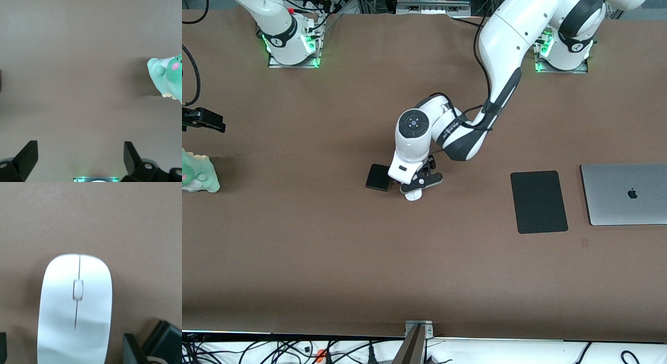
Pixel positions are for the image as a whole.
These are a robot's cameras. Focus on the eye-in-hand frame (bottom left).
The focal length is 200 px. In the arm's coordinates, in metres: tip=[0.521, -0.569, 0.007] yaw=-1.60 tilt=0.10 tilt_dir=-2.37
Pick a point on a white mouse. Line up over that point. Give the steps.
White mouse: pixel (75, 317)
Spot straight below the gripper: (65, 337)
Offset right in the picture ≈ 0.008 m
Offset up in the picture ≈ 0.021 m
Picture right, in the arm's axes = (cos(yaw), sin(yaw)) = (cos(-1.60), sin(-1.60)) = (-0.029, -1.000)
Picture up, in the arm's axes = (-sin(yaw), cos(yaw)) = (1.000, -0.029)
Move = offset right × picture right + offset up × picture up = 0.008 × (-0.029, -1.000) + 0.021 × (1.000, -0.029) = (0.021, -0.009) m
Goal = tip + move = (0.521, -0.569) + (0.021, -0.009) = (0.542, -0.578) m
Length of the move = √(0.021² + (-0.009)²) = 0.023 m
Already lined up (within 0.02 m)? 0.023 ≥ 0.02, so no
